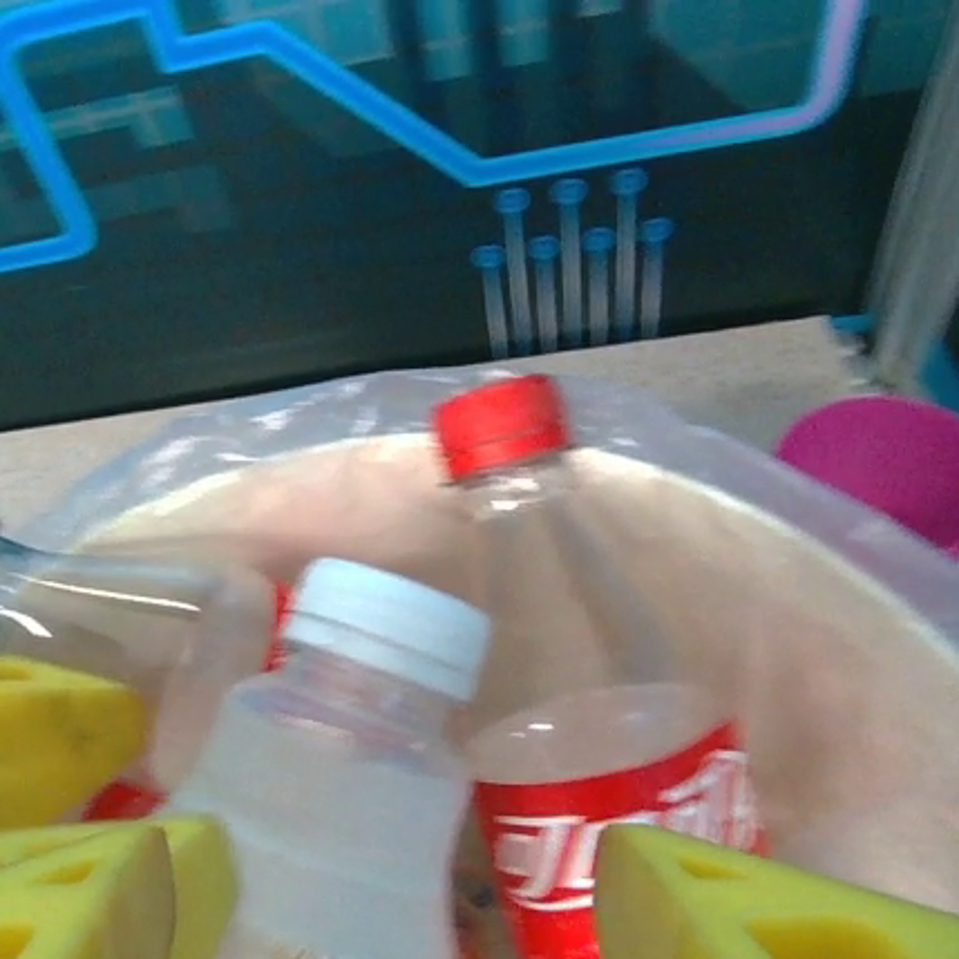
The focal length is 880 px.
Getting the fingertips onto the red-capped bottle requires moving 2.8 centimetres to the right, 0.9 centimetres up and 10.7 centimetres forward.
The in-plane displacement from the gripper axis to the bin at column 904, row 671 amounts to 10.2 centimetres to the right and 2.4 centimetres down.
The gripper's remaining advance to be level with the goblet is 27.3 centimetres.
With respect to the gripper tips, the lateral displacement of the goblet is 21.5 centimetres to the right.
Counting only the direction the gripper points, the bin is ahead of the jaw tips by 7.2 centimetres.
